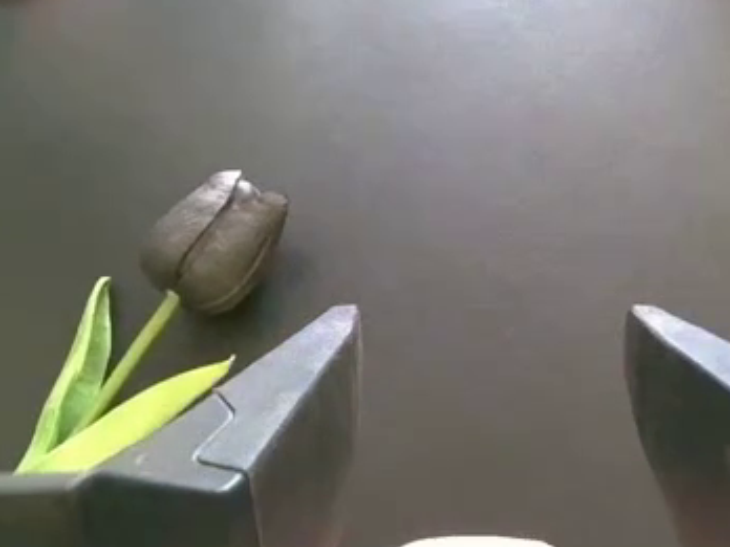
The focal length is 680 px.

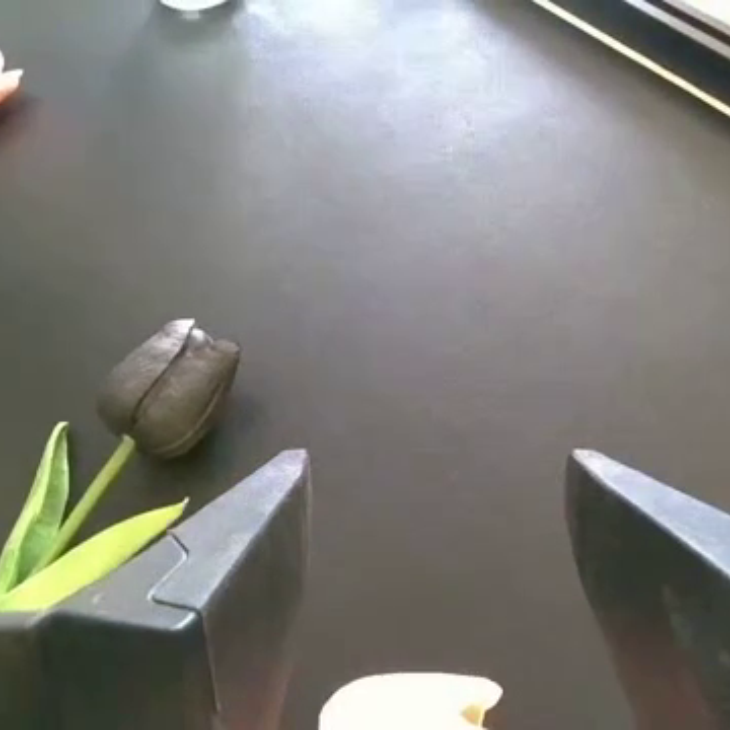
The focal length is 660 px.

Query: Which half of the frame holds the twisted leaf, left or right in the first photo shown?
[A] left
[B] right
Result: A
